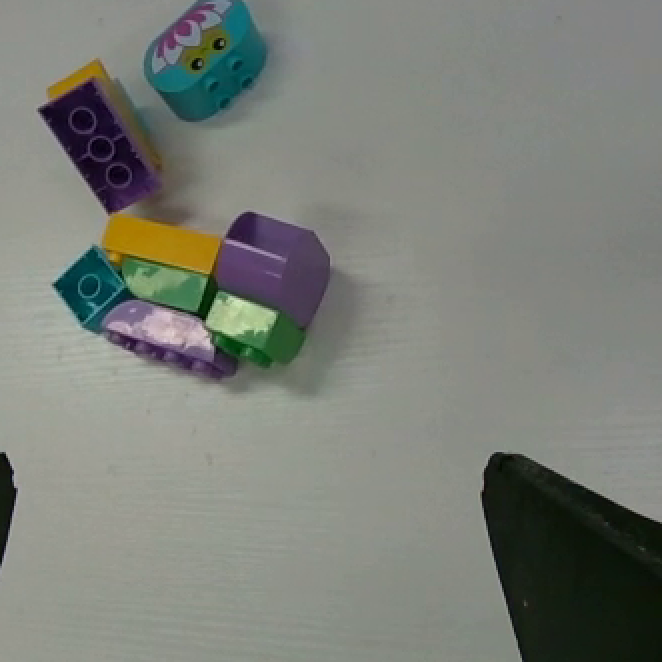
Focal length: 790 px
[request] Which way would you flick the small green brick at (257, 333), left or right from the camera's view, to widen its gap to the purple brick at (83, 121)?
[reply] right
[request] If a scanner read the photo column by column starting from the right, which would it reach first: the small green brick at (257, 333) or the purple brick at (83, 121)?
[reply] the small green brick
